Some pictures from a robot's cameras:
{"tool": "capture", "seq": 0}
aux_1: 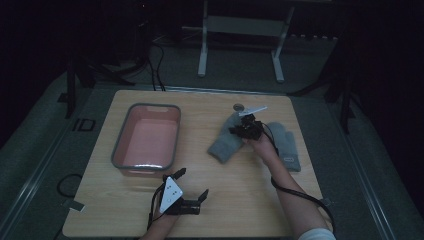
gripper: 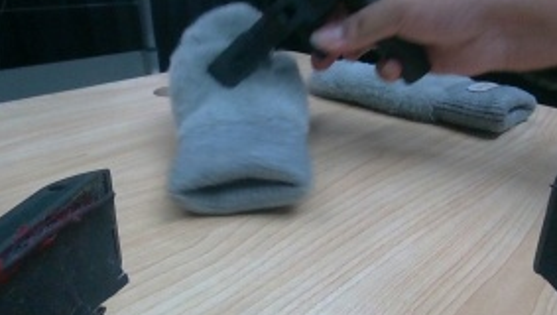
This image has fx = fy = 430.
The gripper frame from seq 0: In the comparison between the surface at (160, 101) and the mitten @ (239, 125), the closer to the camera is the mitten @ (239, 125).
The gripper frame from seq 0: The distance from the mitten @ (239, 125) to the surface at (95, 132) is 0.17 meters.
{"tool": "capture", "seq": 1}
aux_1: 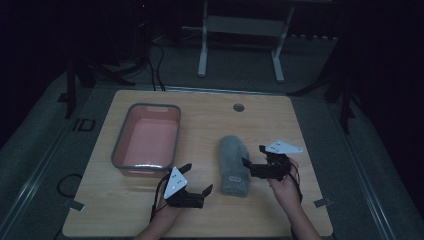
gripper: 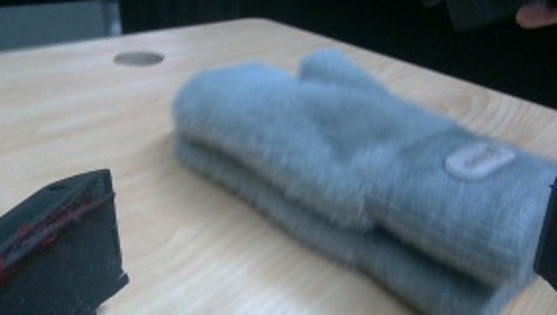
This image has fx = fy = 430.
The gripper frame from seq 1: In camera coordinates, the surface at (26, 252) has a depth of 0.06 meters.
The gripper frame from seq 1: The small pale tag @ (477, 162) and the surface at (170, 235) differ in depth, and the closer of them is the small pale tag @ (477, 162).
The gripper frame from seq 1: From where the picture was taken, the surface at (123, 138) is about 0.30 meters away.
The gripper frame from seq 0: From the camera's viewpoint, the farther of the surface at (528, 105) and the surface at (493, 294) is the surface at (528, 105).
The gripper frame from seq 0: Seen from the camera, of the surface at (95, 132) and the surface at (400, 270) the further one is the surface at (95, 132).
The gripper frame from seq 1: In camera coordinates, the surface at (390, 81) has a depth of 0.45 meters.
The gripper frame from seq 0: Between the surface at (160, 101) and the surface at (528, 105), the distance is 0.36 meters.
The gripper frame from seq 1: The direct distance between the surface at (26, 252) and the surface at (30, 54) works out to 0.46 meters.
